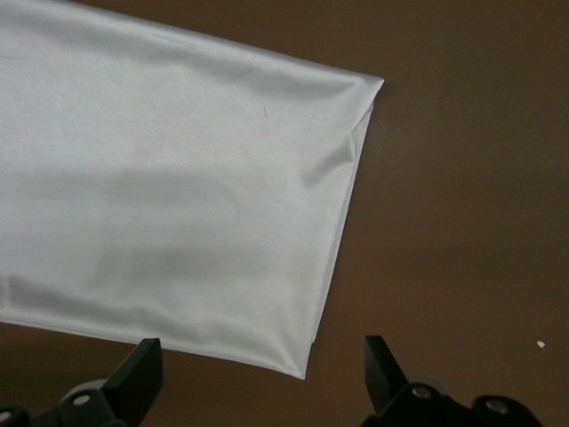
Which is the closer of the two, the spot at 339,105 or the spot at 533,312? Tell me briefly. The spot at 339,105 is in front.
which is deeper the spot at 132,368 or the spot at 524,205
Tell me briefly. I'd go with the spot at 524,205.
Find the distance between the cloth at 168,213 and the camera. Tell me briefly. Its depth is about 384 mm.
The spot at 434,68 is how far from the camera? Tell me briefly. The camera is 380 mm from the spot at 434,68.
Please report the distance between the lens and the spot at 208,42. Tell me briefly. It's roughly 357 mm from the lens.
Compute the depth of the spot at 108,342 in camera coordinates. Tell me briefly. Looks like 406 mm.
